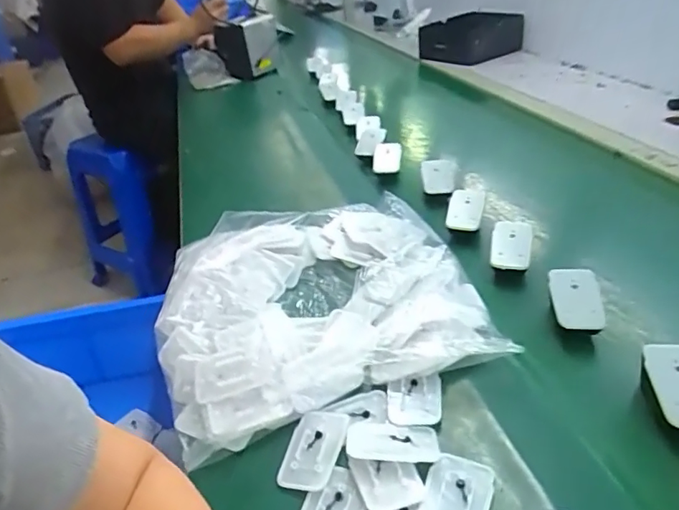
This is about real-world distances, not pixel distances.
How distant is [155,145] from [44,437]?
1196 mm

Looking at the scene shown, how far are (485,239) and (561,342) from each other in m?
0.18

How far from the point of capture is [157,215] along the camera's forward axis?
1428 millimetres

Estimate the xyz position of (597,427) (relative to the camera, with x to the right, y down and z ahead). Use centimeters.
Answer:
(20.6, 13.8, 42.1)

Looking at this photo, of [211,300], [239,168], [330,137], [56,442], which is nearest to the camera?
[56,442]

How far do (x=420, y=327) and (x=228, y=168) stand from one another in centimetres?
76.2

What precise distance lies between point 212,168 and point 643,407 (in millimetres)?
946

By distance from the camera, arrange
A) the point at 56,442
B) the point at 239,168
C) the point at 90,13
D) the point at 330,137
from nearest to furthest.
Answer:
the point at 56,442
the point at 330,137
the point at 239,168
the point at 90,13

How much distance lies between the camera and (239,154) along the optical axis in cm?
113.0

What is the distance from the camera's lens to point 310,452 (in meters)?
0.41

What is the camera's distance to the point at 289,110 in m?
1.13

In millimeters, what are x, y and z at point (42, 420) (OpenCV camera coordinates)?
(-139, 78, 245)

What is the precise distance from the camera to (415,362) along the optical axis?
17.72 inches

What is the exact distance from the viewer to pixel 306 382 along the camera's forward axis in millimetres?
439

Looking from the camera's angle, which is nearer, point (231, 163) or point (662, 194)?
point (662, 194)

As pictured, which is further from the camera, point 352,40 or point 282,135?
point 352,40

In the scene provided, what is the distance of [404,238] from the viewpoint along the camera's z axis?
2.070 ft

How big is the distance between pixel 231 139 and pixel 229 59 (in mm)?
315

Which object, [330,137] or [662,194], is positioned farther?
[330,137]

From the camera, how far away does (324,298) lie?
0.58 meters

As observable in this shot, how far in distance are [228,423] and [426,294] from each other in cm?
22.0

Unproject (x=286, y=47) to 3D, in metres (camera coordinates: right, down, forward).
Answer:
(-0.132, -0.514, 1.301)

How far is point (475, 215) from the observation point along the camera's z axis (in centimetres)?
65.0
